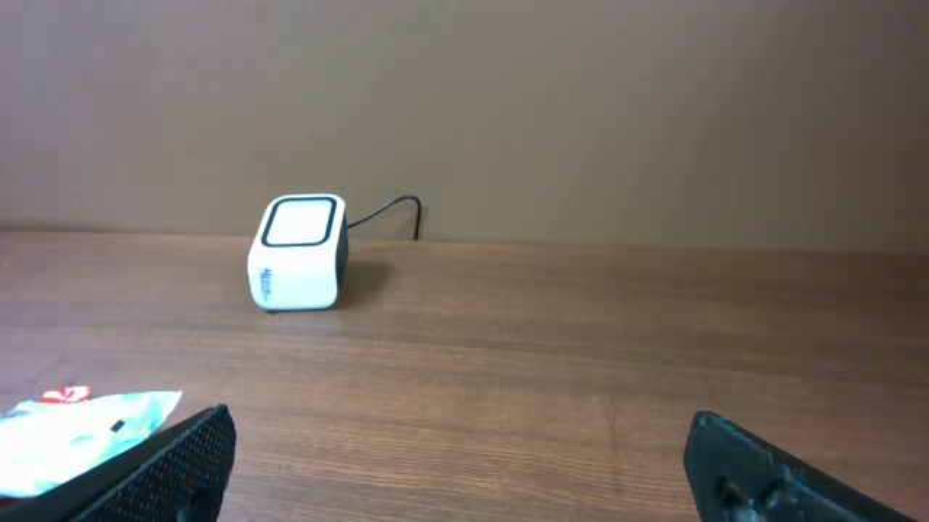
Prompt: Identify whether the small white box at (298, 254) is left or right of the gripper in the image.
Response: left

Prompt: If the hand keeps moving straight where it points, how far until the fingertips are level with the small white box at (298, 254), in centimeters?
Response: 35.7

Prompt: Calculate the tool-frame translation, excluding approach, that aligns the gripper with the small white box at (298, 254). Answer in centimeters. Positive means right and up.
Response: [-16.4, -12.0]

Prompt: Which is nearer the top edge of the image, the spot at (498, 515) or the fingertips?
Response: the fingertips

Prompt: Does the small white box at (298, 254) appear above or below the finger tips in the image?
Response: above

